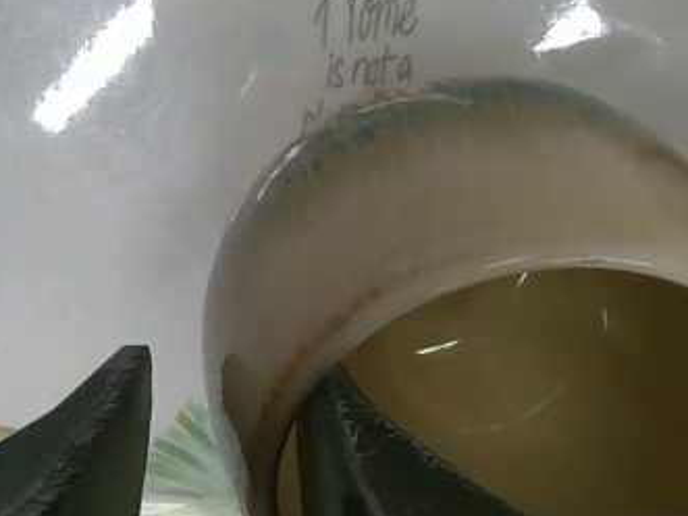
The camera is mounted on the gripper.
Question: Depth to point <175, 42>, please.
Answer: 17.6 centimeters

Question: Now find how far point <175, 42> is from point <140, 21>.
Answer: 0.9 centimeters

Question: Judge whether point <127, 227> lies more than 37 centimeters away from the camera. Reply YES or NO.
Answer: NO

